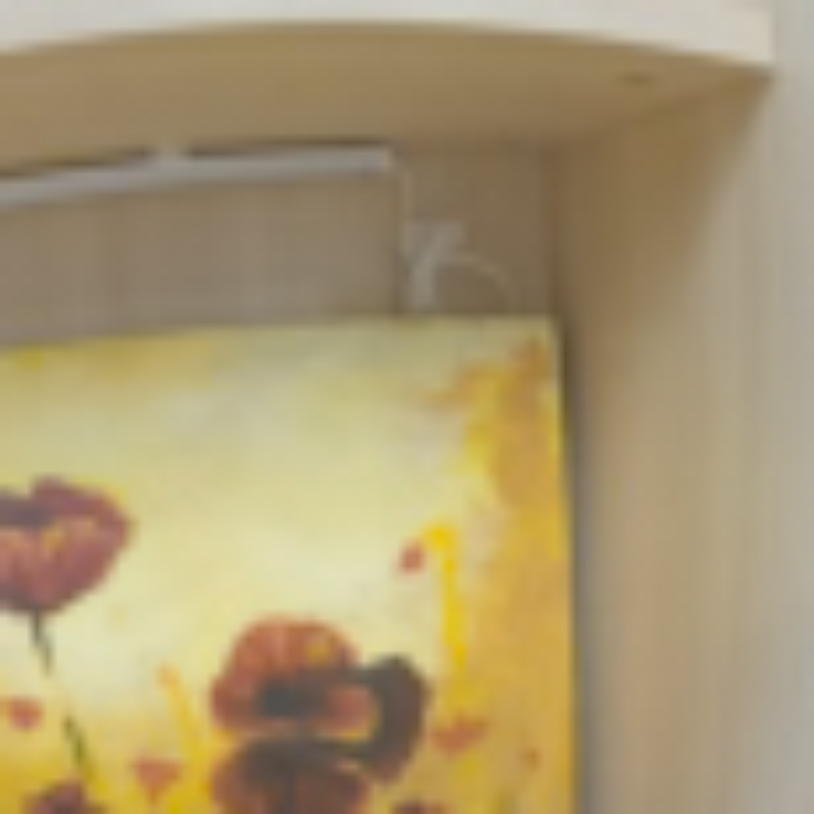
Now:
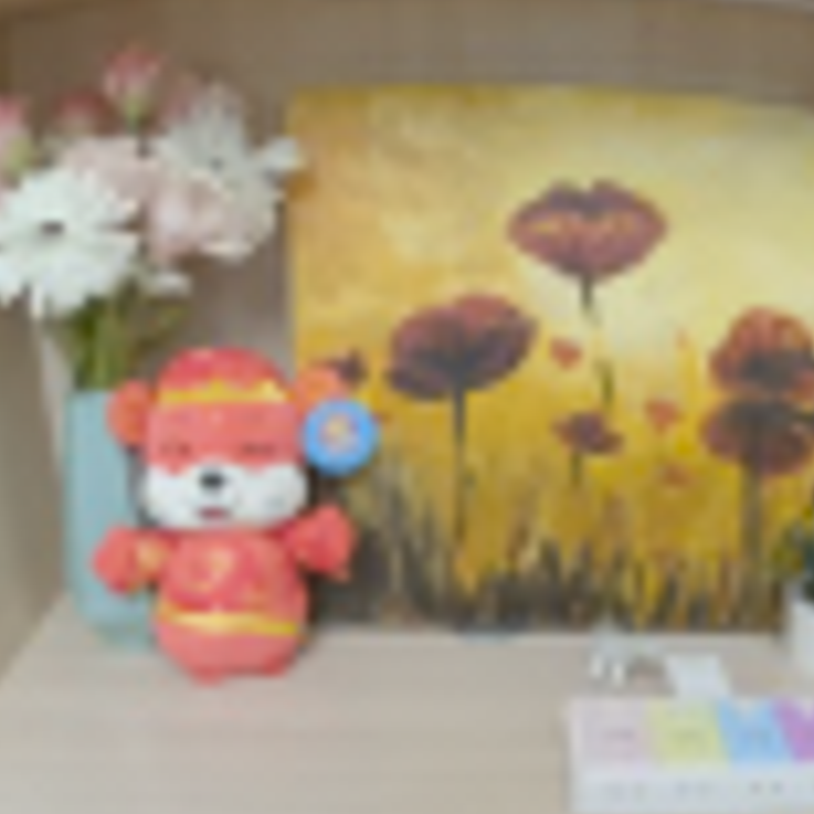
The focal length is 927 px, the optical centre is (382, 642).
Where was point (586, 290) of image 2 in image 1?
[38, 630]
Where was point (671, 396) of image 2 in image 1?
[164, 751]
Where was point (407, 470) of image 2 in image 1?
out of view
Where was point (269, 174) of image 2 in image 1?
out of view
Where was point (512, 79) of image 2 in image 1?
out of view
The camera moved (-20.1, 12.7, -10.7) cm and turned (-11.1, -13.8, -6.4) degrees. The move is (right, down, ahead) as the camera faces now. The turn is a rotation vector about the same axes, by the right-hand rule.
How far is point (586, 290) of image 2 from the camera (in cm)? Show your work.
In image 1: (38, 630)
Lens distortion: too large to triangulate
Estimated depth ≈ 59.7 cm
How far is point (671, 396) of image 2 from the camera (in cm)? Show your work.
In image 1: (164, 751)
Lens distortion: too large to triangulate
Estimated depth ≈ 61.4 cm
